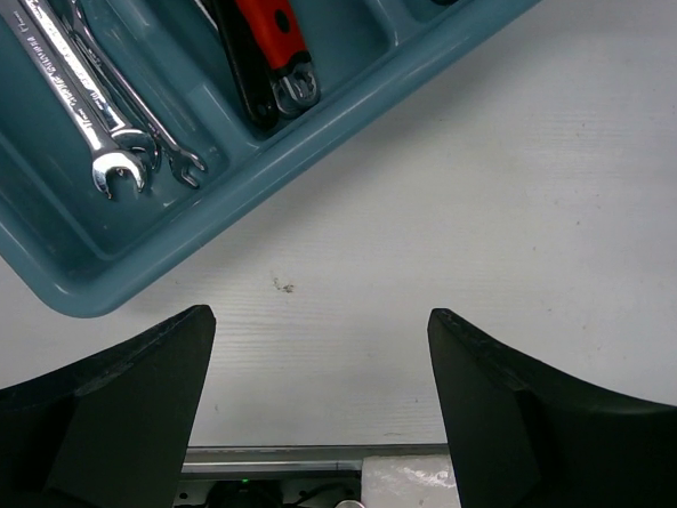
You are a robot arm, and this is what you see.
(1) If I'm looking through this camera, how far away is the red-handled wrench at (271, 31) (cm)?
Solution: around 27.3 cm
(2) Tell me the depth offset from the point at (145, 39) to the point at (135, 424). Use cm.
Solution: around -14.6 cm
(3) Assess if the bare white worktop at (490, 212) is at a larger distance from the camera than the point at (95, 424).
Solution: yes
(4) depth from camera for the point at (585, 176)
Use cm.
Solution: around 34.2 cm
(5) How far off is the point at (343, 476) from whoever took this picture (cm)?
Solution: around 38.3 cm
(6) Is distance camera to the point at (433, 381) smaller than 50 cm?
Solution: yes
